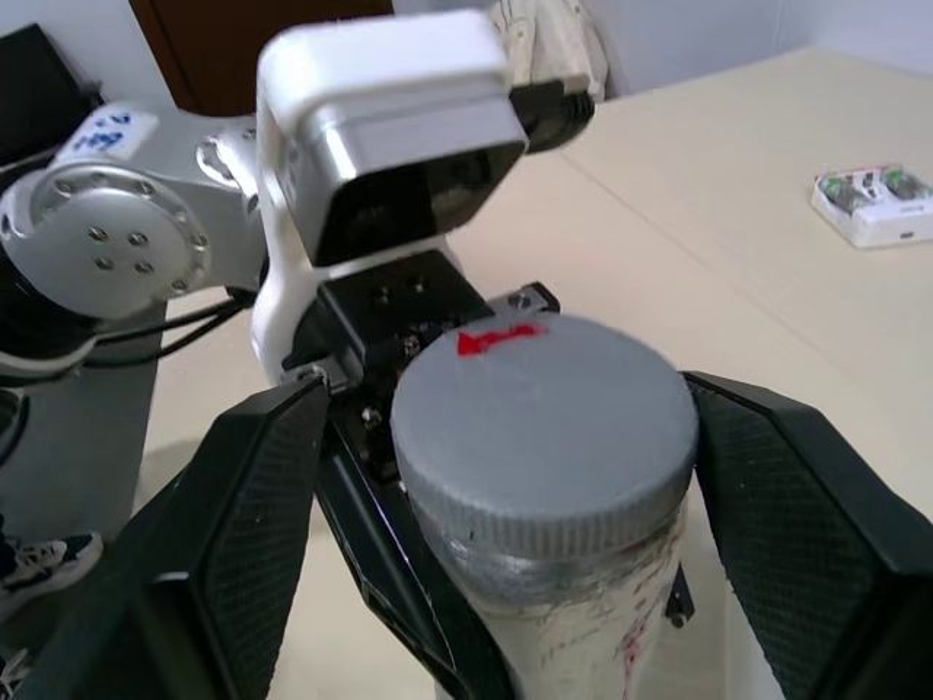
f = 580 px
[request] The lid — how wide is it in reality?
[reply] Approximately 44 mm.
[request] what depth is the lid at
[reply] Estimated at 84 mm.
